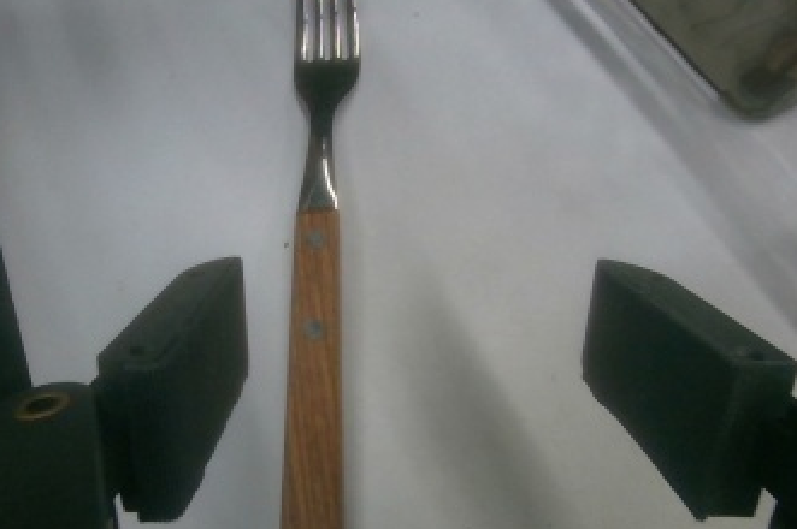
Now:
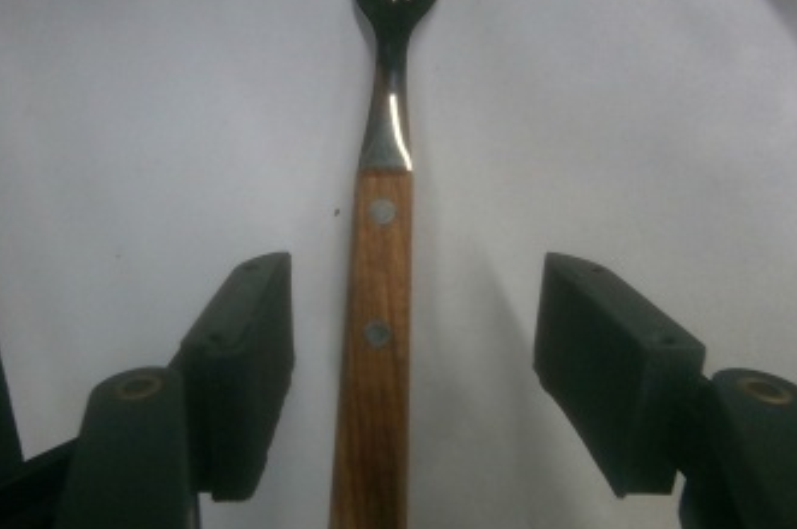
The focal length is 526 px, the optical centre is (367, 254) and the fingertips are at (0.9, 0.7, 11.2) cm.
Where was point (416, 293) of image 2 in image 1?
[348, 301]
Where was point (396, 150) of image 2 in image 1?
[325, 193]
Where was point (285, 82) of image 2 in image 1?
[243, 150]
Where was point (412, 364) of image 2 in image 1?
[345, 352]
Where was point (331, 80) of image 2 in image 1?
[277, 146]
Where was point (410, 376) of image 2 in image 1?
[343, 361]
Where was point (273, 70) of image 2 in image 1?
[234, 142]
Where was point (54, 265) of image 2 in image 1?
[69, 299]
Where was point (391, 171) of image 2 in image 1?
[321, 209]
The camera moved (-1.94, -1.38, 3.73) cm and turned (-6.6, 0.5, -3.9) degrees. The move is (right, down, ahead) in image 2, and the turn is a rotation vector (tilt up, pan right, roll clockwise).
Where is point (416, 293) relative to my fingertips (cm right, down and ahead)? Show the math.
Match in image 1: (348, 301)
Lens distortion: small
With the camera's turn undone = (348, 301) rotated by (6.6, -0.5, 3.9) degrees = (342, 239)
Parallax in x = 342 - 416 = -74 px
Pixels from centre = 342 - 367 = -25 px
Depth = (focal length · move right - pixels from centre · move ahead) / parallax = (526 · (-1.94) - (-25) · 3.73) / (-74) = (-1020.44 - (-93.25)) / (-74) = -927.19 / (-74) = 12.5 cm
Right of the camera = (x - centre x) · depth / focal length = (416 - 367) · 12.5 / 526 = 1.2 cm
Down from the camera = (y - centre y) · depth / focal length = (293 - 254) · 12.5 / 526 = 0.9 cm
Offset = (right, down, depth) - fingertips = (1.2, 0.9, 12.5) - (0.9, 0.7, 11.2) = (0.3, 0.2, 1.3) cm
Between the fingers? maybe
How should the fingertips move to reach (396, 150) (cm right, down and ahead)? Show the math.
Match in image 1: (325, 193)
Lens distortion: small
With the camera's turn undone = (325, 193) rotated by (6.6, -0.5, 3.9) degrees = (326, 127)
Parallax in x = 326 - 396 = -70 px
Pixels from centre = 326 - 367 = -41 px
Depth = (focal length · move right - pixels from centre · move ahead) / parallax = (526 · (-1.94) - (-41) · 3.73) / (-70) = (-1020.44 - (-152.93)) / (-70) = -867.51 / (-70) = 12.4 cm
Right of the camera = (x - centre x) · depth / focal length = (396 - 367) · 12.4 / 526 = 0.7 cm
Down from the camera = (y - centre y) · depth / focal length = (150 - 254) · 12.4 / 526 = -2.5 cm
Offset = (right, down, depth) - fingertips = (0.7, -2.5, 12.4) - (0.9, 0.7, 11.2) = (-0.2, -3.2, 1.2) cm
Between the fingers? no
